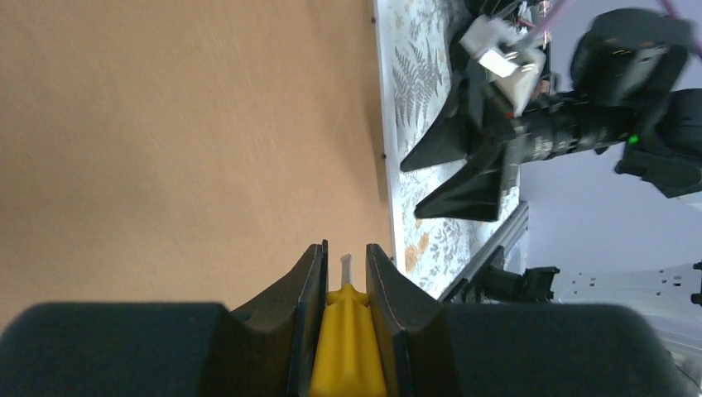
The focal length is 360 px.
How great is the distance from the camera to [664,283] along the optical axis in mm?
463

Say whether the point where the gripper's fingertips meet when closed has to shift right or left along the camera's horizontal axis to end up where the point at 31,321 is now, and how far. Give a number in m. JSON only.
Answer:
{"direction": "left", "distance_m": 0.028}

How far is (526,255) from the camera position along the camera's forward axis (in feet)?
3.20

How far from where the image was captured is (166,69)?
19.7cm

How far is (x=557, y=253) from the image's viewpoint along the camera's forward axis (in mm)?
928

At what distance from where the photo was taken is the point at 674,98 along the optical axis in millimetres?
301

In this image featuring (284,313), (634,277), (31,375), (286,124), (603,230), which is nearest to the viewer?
(31,375)

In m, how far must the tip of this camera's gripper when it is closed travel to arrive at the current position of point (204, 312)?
0.12

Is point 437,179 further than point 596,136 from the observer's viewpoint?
Yes

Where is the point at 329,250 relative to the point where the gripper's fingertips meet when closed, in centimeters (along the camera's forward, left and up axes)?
(17.3, 1.9, -2.4)

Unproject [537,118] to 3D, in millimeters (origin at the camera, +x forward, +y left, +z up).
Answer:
(312, -163, 74)

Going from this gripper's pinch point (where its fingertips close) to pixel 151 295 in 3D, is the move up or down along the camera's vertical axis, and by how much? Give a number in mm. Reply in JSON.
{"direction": "down", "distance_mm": 37}

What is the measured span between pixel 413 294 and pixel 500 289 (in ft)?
2.15

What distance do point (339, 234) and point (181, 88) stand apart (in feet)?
0.59

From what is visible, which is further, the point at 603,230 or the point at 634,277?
the point at 603,230

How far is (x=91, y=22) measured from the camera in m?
0.17

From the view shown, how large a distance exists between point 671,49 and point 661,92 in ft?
0.12

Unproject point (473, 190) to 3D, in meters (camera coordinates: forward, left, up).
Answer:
(0.329, -0.112, 0.011)

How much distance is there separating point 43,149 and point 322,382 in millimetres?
176

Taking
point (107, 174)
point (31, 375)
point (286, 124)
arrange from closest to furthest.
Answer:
point (31, 375) → point (107, 174) → point (286, 124)

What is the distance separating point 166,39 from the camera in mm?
195

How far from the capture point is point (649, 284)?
476 mm

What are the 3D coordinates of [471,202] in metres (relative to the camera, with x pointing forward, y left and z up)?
(0.337, -0.112, 0.000)

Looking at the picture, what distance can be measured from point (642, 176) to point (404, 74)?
0.25 meters

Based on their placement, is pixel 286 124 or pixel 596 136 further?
pixel 596 136

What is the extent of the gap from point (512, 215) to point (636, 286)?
0.38m

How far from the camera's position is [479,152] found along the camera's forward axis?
0.30 metres
